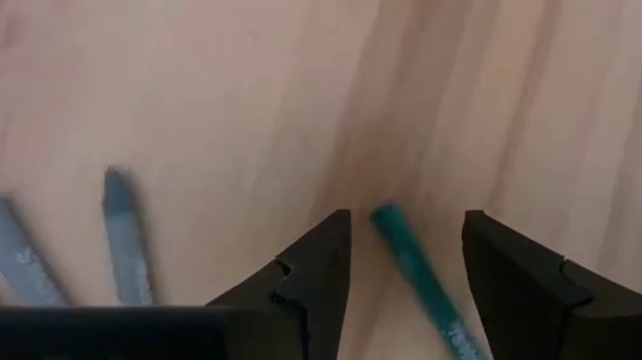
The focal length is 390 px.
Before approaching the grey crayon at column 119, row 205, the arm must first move 85 mm left and 3 mm up.
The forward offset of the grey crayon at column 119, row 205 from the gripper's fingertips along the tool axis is 5 mm.
